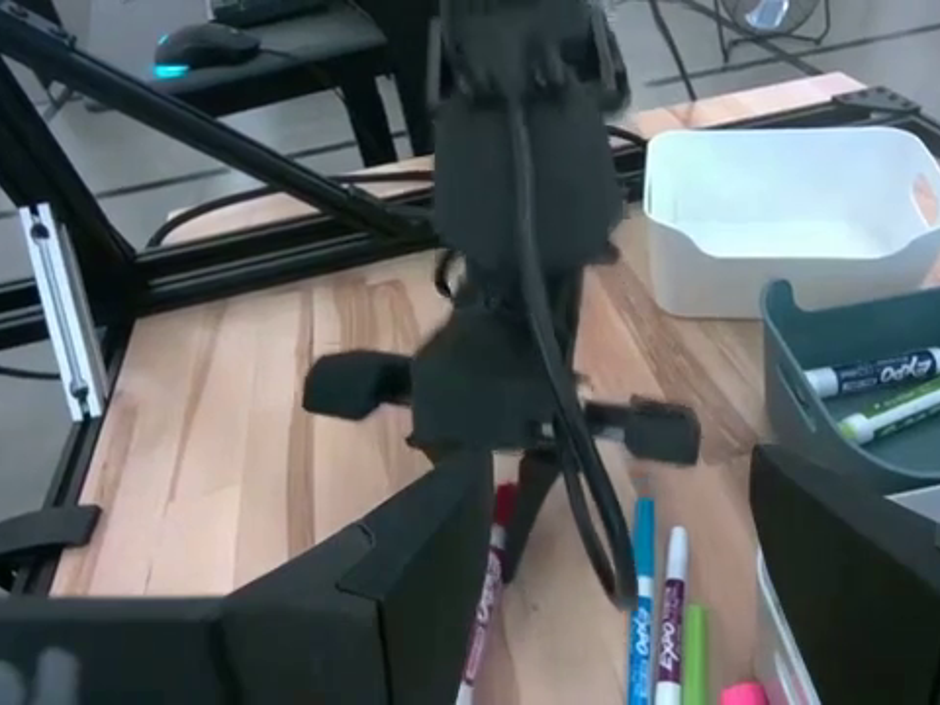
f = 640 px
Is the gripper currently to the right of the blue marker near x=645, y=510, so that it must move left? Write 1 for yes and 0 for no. 0
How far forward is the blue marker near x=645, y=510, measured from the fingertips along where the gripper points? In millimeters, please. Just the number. 188
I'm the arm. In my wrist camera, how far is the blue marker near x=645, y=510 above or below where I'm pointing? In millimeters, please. 137 down
